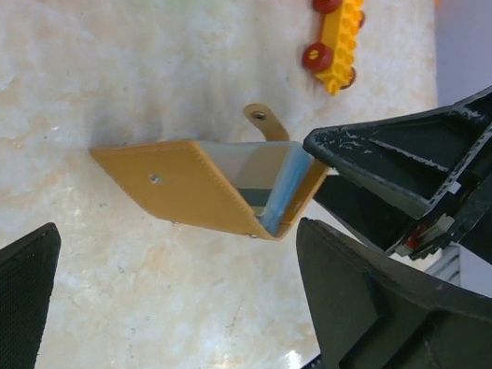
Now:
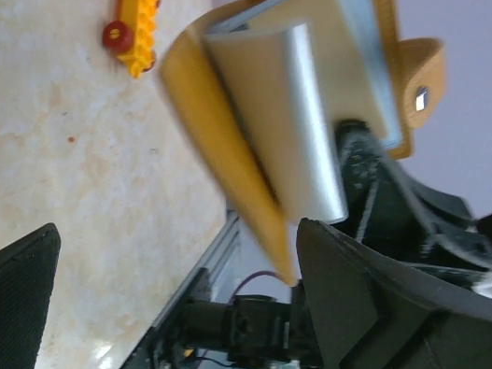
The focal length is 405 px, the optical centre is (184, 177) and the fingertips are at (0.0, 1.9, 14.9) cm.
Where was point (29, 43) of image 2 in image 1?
[236, 67]
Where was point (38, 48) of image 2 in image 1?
[243, 71]
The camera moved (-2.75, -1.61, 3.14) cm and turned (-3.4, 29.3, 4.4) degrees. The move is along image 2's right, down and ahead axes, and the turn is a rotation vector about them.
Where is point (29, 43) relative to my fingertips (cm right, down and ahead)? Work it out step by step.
Same point in image 1: (236, 67)
Lens distortion: small, but there's too little parallax to triangulate reliably
Depth by eye ≈ 28.6 cm
Right of the camera = (x - centre x) * depth / focal length = (29 - 184) * 28.6 / 405 = -10.9 cm
Down from the camera = (y - centre y) * depth / focal length = (43 - 177) * 28.6 / 405 = -9.5 cm
Offset = (right, down, depth) - fingertips = (-10.9, -9.5, 28.6) - (0.0, 1.9, 14.9) = (-10.9, -11.4, 13.7) cm
Between the fingers? no
